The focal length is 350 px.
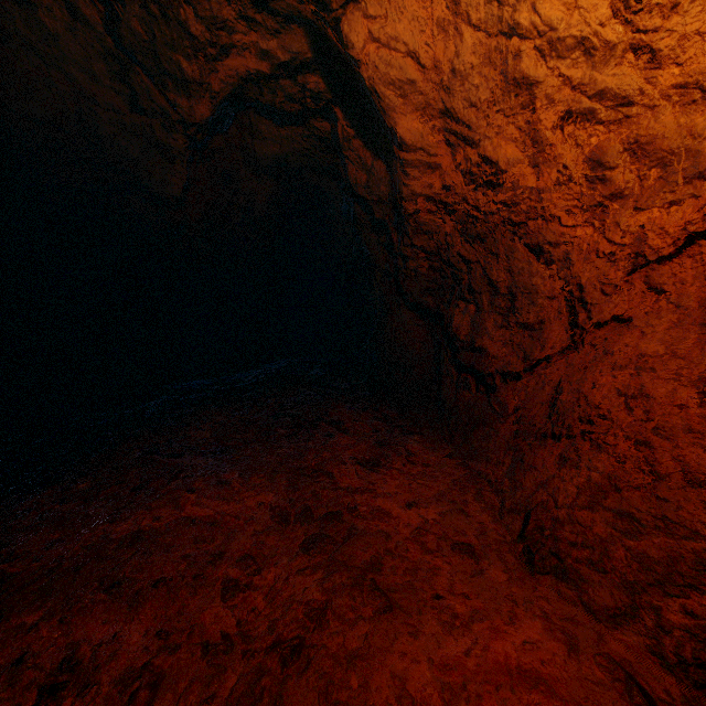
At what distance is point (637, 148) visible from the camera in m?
2.20

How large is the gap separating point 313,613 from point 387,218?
4.08 meters

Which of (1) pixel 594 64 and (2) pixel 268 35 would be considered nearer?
(1) pixel 594 64

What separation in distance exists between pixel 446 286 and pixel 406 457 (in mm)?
2049

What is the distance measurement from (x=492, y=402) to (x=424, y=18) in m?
3.23

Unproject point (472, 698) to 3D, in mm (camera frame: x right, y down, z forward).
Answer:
(409, 1181, 1205)

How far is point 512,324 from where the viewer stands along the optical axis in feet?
10.0

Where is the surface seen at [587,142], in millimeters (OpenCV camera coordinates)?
(1600, -1435, 2410)

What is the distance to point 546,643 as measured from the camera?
1365 mm

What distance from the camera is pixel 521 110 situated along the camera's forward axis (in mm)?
2684

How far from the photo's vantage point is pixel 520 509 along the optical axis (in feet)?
6.90

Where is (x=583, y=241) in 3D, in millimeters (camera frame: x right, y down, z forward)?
(1701, -828, 2611)

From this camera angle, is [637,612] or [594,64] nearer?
[637,612]

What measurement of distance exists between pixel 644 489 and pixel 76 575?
2.78 m

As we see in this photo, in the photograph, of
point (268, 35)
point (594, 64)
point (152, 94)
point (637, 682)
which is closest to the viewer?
point (637, 682)

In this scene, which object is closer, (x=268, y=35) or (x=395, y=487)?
(x=395, y=487)

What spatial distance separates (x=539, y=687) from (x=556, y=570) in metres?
0.59

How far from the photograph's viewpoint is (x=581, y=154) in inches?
96.8

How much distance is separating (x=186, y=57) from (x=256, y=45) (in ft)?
2.28

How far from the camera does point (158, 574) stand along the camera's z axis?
1.79 meters

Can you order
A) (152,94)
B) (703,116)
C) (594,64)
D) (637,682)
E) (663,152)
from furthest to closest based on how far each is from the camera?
(152,94)
(594,64)
(663,152)
(703,116)
(637,682)

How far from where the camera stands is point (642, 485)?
1.61m

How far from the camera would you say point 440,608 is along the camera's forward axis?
1.54 metres
